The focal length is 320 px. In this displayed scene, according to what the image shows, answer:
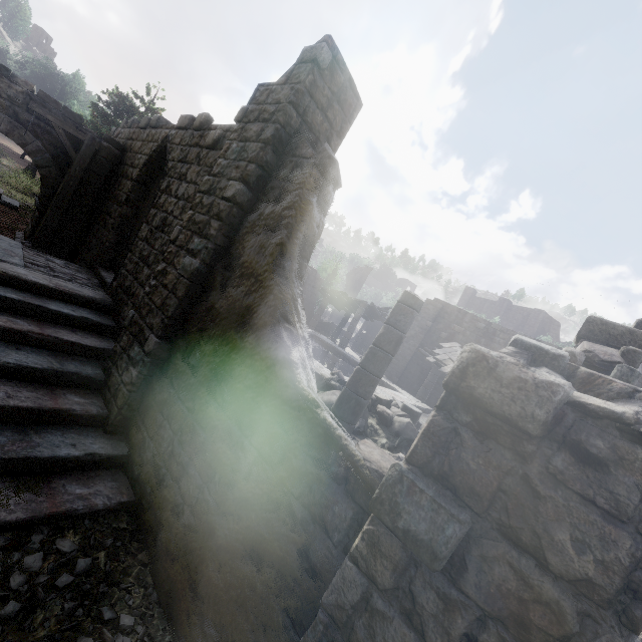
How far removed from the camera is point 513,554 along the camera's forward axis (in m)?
1.90

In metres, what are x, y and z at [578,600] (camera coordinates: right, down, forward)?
(1.36, 1.47, 1.69)

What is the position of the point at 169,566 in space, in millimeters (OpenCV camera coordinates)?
(-1853, 2991, 3914)

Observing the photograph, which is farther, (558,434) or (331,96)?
(331,96)

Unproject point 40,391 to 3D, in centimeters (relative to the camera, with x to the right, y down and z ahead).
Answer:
(-440, 111, 504)

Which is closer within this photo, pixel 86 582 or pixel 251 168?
pixel 86 582

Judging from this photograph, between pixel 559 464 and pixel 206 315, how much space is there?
464 cm

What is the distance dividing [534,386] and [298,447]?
88.5 inches

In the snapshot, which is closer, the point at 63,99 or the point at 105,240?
the point at 105,240

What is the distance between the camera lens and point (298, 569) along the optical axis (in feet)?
9.66

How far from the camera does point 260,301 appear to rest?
175 inches

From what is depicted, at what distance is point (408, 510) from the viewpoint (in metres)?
2.25

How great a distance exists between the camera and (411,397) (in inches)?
665

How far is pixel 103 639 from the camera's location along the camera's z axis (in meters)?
3.24

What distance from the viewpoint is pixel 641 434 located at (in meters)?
1.72

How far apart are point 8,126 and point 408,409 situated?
1348cm

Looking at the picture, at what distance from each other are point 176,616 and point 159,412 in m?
2.57

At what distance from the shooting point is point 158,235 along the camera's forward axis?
7262 millimetres

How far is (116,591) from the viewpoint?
12.2 ft

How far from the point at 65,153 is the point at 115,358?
7.96 m

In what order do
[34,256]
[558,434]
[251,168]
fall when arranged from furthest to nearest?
[34,256], [251,168], [558,434]

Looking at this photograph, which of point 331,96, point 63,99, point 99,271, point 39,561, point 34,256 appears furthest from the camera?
point 63,99

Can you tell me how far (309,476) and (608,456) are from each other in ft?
7.65
